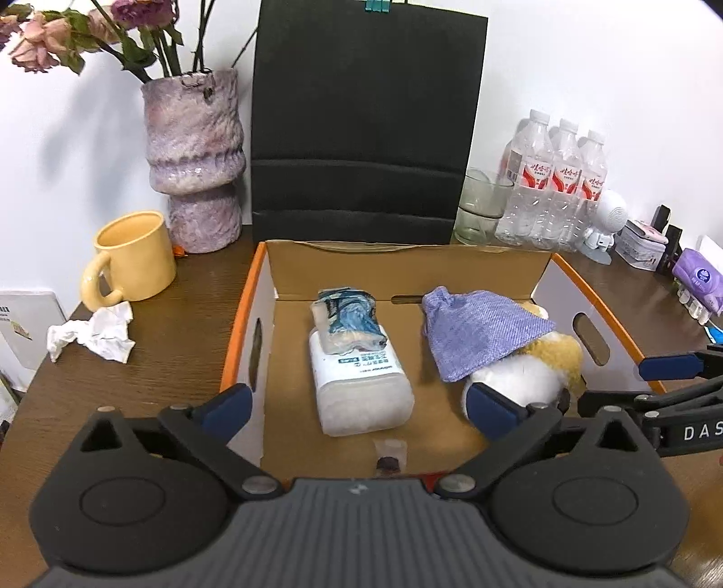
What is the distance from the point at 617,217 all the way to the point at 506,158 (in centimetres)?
25.0

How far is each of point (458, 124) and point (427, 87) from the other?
0.186 feet

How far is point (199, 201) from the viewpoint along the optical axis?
0.388m

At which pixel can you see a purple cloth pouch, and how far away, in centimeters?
[479,335], 25.8 centimeters

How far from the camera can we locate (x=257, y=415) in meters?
0.232

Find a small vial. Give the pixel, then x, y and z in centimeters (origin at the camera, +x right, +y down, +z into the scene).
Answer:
(390, 455), at (2.1, 11.0, 22.6)

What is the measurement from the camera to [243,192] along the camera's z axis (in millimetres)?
473

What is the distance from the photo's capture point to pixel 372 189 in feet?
1.294

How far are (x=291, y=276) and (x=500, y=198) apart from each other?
0.323 m

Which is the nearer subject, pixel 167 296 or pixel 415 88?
pixel 415 88

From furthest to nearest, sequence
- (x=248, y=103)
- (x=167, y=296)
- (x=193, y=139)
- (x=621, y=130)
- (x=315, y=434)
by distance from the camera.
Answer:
(x=621, y=130) → (x=248, y=103) → (x=167, y=296) → (x=193, y=139) → (x=315, y=434)

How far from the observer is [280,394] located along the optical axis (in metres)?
0.267

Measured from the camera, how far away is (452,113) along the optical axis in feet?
1.095

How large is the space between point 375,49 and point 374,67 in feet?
0.076

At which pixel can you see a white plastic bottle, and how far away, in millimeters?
(362, 389), 227 millimeters

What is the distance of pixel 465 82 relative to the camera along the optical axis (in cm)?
31.1

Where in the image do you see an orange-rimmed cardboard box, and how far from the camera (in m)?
(246,317), 0.237 m

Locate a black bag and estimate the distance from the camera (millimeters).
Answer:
(362, 122), 343 millimeters

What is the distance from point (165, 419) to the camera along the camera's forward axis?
0.264ft

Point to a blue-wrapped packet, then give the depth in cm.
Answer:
[350, 321], 24.4 cm

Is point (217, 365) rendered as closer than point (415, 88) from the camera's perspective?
Yes

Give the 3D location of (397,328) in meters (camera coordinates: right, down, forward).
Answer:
(0.038, 0.026, 0.343)

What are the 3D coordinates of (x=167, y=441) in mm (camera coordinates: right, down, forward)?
(-55, 40, 79)
